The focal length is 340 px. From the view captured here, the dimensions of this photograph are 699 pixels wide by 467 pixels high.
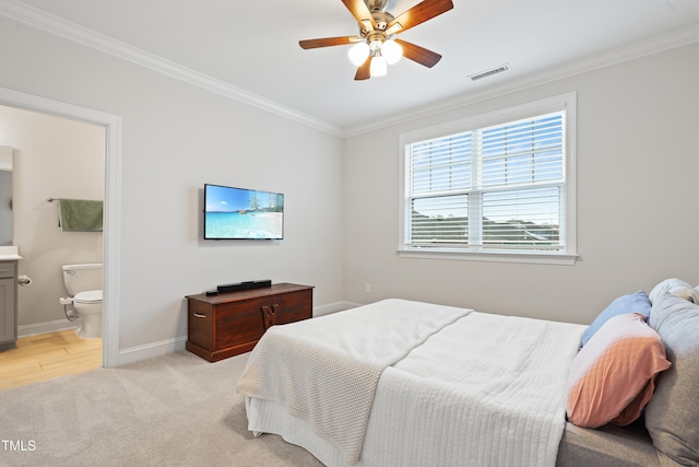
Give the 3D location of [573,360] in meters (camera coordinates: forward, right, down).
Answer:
(1.44, 0.94, 0.53)

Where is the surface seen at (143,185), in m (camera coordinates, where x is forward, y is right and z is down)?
(3.01, -1.80, -0.42)

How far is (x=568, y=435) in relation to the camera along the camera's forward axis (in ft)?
3.50

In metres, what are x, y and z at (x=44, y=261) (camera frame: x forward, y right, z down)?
(3.84, -3.41, 0.32)

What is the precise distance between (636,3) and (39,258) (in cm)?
585

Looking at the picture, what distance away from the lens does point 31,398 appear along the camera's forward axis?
2271 millimetres

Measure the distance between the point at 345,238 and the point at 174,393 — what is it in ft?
9.95

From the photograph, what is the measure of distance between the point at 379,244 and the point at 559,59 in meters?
2.71

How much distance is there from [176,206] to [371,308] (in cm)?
208

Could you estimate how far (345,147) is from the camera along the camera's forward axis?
5023 mm

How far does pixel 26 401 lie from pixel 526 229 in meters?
4.24

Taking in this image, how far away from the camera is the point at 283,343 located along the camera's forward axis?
1830 mm

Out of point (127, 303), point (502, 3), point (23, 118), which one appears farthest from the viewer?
point (23, 118)

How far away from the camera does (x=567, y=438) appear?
106 centimetres

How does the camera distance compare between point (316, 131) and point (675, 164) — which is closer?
point (675, 164)

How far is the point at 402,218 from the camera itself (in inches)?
173

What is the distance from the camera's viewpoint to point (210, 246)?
11.5 feet

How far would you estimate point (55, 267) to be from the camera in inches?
154

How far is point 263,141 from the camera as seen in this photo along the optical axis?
3992 mm

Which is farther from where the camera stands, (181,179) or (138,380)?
(181,179)

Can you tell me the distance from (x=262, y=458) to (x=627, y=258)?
10.3ft

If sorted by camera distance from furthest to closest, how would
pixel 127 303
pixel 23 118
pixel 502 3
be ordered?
pixel 23 118, pixel 127 303, pixel 502 3

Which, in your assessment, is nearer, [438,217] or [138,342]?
[138,342]
